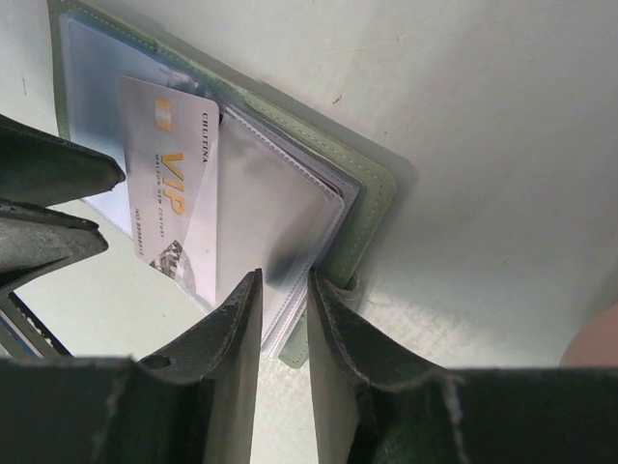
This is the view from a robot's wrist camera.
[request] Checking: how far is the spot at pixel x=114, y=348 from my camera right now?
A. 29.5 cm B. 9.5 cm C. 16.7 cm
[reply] A
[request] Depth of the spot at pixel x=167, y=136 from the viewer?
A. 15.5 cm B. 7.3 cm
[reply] A
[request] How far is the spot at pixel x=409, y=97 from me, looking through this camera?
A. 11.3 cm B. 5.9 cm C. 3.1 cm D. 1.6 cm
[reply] A
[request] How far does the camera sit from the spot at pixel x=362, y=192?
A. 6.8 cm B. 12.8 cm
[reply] B
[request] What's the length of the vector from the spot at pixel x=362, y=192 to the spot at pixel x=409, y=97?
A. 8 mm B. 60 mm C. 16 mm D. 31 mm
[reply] D
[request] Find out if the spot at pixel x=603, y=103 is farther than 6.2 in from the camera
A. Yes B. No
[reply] B
